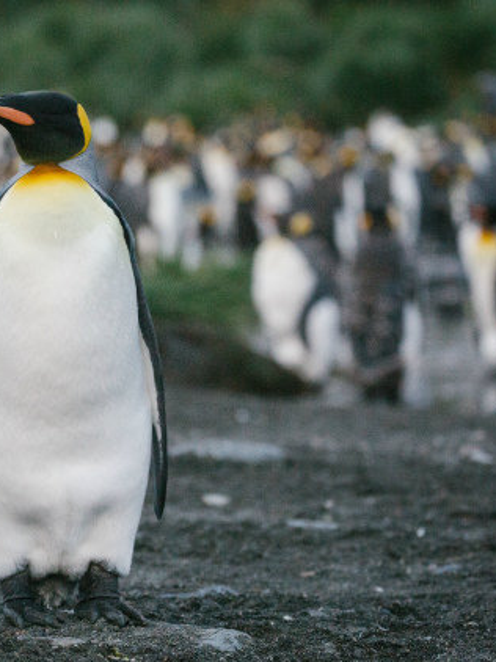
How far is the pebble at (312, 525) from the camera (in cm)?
1058.6
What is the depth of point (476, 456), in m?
13.250
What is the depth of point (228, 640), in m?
6.895
